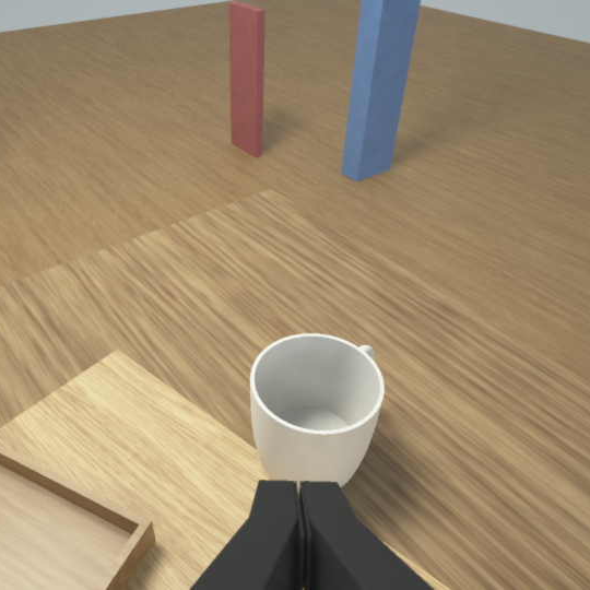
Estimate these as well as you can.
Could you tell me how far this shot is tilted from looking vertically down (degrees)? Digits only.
51
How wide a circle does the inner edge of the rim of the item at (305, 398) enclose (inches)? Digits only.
3
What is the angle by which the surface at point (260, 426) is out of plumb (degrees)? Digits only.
2
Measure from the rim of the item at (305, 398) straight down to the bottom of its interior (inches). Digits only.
3
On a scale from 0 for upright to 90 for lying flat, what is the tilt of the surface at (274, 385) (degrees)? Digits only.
4
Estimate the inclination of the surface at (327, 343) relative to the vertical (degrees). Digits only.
1
